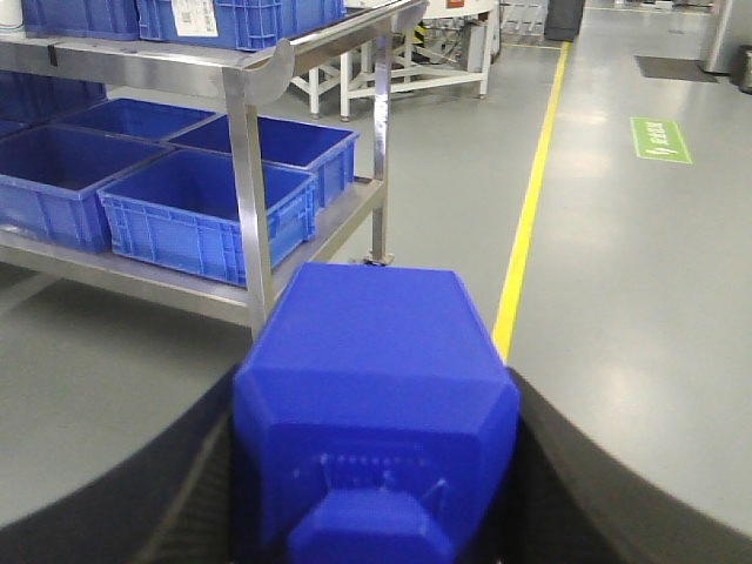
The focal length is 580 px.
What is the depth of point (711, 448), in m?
1.433
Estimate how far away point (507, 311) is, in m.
1.898
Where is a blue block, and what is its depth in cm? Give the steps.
Position in the image: (377, 396)
Edges: (234, 414), (517, 414)
Apparent span = 517 − 234 = 283 px
Actual span ≈ 4.5 cm
Distance = focal length × actual span / apparent span = 580 × 4.5 / 283 = 9.2 cm
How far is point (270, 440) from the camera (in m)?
0.085
